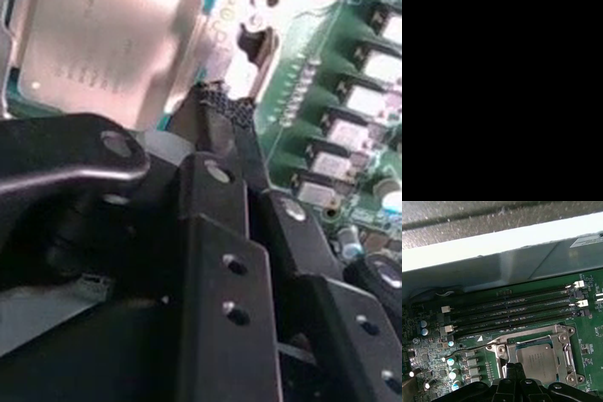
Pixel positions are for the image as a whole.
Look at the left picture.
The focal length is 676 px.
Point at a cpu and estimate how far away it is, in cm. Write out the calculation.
Position in the image: (103, 24)
Opposite edges: (28, 16), (193, 61)
Apparent size = sqrt((193 - 28)^2 + (61 - 16)^2) = 171 px
Real size: about 4.2 cm
Distance = focal length * real size / apparent size = 676 * 4.2 / 171 = 16.6 cm
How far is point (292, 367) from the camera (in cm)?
9.0
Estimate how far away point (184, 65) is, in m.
0.171
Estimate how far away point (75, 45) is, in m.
0.168
